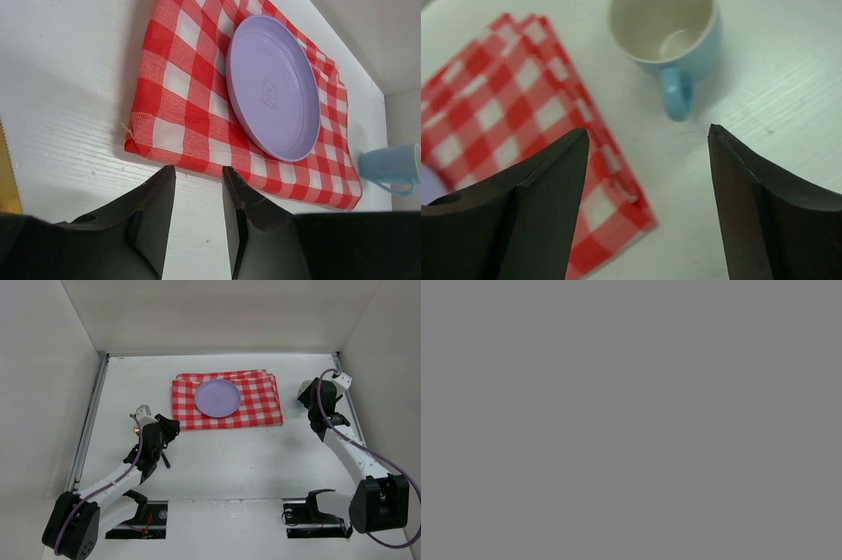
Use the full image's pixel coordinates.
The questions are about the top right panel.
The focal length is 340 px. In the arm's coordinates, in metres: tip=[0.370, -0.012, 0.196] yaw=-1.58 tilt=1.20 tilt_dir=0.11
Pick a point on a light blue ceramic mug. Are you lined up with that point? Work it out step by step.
Light blue ceramic mug: pixel (667, 17)
Where the gripper would land, going straight down: (713, 165)
Error right in the image ≈ -0.028 m
Error up in the image ≈ 0.132 m
Image right, in the arm's axes = (cos(yaw), sin(yaw)) = (cos(-1.58), sin(-1.58)) = (-0.009, -1.000)
Image up, in the arm's axes = (-sin(yaw), cos(yaw)) = (1.000, -0.009)
Move = error right × image right + error up × image up = -0.028 × (-0.009, -1.000) + 0.132 × (1.000, -0.009) = (0.132, 0.027) m
Goal = tip + move = (0.370, -0.012) + (0.132, 0.027) = (0.502, 0.015) m
Distance to move = √(0.132² + 0.027²) = 0.135 m
Lined up (within 0.02 m)? 0.135 ≥ 0.02, so no
